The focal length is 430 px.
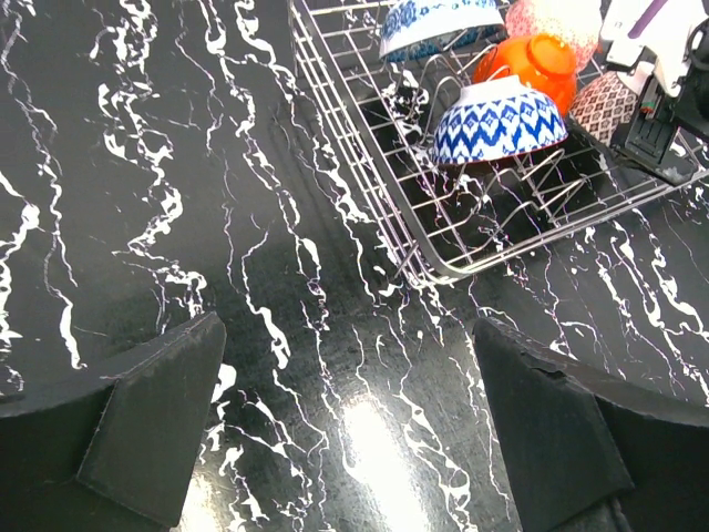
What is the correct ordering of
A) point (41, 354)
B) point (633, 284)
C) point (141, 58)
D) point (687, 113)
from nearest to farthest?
1. point (41, 354)
2. point (687, 113)
3. point (141, 58)
4. point (633, 284)

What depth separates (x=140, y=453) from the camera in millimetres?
93

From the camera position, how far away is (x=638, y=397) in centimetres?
7.9

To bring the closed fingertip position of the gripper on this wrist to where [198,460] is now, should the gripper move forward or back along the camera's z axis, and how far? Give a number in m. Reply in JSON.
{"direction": "forward", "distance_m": 0.163}

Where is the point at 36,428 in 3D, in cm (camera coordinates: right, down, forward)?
(-4.7, 2.3, 6.3)

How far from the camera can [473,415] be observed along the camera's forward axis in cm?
37.0

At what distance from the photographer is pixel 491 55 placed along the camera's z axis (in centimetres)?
44.5

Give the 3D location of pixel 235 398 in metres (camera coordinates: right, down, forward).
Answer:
(-0.093, 0.099, 0.331)

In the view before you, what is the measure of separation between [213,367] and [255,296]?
0.742 ft

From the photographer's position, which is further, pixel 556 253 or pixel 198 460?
pixel 556 253

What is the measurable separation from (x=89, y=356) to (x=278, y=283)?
0.496 ft

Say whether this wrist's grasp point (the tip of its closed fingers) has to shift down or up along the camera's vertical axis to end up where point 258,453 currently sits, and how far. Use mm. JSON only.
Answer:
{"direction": "down", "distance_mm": 118}

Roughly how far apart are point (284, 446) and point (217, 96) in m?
0.325

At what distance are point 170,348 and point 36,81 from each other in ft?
1.333

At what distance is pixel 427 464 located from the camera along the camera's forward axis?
0.348m

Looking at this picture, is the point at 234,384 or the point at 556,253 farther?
the point at 556,253

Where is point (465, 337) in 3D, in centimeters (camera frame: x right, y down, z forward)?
(10.0, 6.1, 39.3)

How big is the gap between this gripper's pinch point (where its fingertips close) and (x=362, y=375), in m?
0.222

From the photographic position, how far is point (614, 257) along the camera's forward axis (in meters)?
0.464

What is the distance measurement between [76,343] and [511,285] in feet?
1.236

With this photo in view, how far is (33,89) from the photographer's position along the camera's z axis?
0.376 meters

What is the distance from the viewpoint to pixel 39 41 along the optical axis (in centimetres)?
39.2

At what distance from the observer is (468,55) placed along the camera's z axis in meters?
0.516

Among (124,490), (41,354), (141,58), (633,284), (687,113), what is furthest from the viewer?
(633,284)

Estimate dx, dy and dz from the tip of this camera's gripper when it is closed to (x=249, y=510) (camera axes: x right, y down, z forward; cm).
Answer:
(-7.5, 15.4, 15.9)

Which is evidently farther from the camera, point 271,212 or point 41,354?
point 271,212

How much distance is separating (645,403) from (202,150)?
39.5 centimetres
